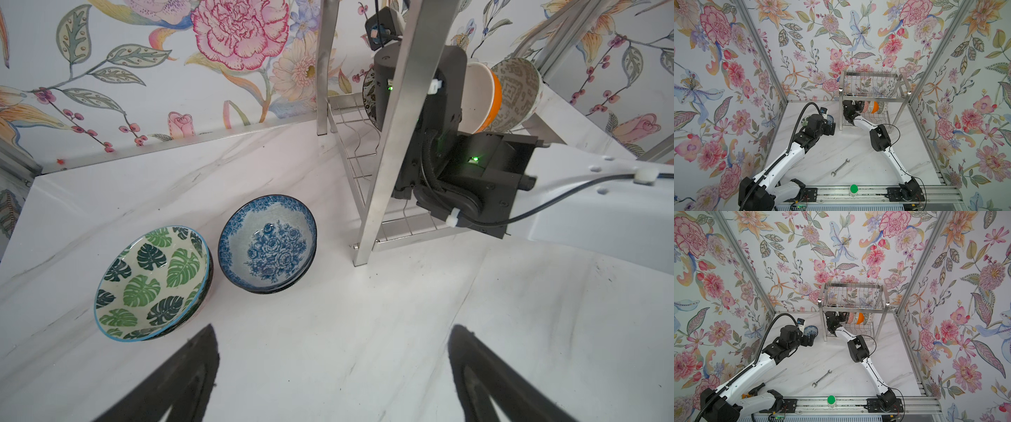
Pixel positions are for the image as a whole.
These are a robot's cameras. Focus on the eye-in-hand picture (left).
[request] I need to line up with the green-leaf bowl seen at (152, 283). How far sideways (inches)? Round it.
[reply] 9 in left.
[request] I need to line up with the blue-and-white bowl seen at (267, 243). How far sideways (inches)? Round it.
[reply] 4 in left.
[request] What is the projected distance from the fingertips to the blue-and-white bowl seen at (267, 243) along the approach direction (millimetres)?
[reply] Roughly 207 mm.
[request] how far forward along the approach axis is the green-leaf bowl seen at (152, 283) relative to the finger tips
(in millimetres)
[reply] Roughly 164 mm.
